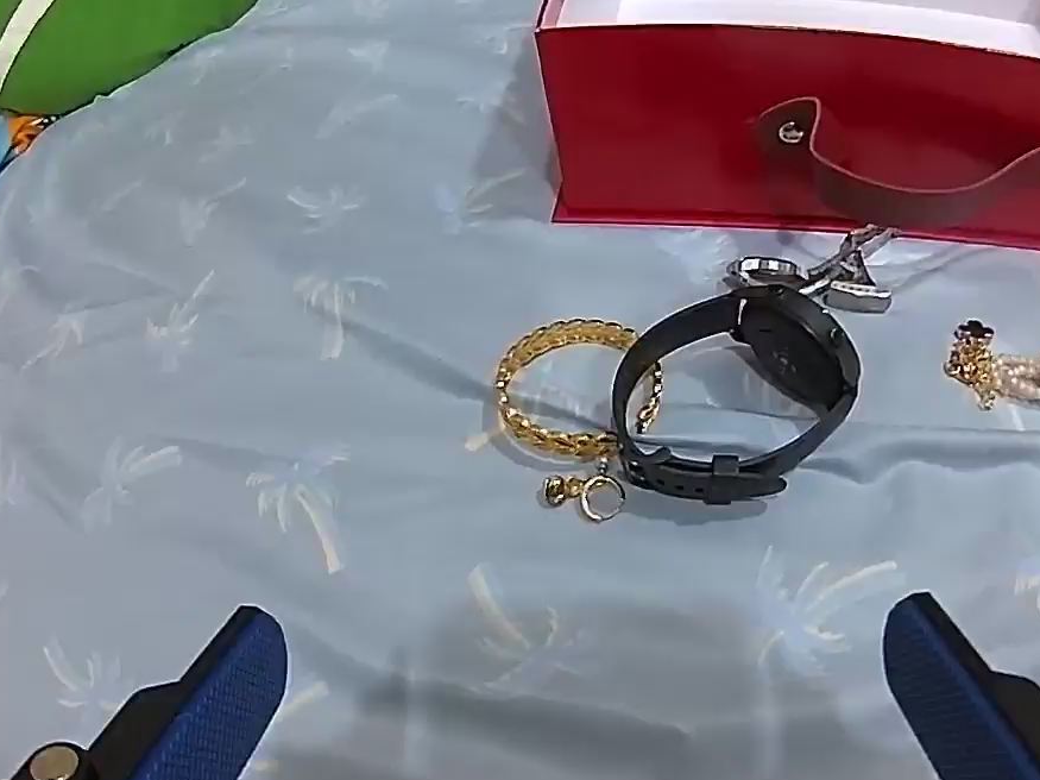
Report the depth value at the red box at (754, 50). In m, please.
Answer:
I'd estimate 0.237 m.
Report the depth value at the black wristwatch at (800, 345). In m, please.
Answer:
I'd estimate 0.224 m.
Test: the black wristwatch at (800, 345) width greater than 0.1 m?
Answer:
nope
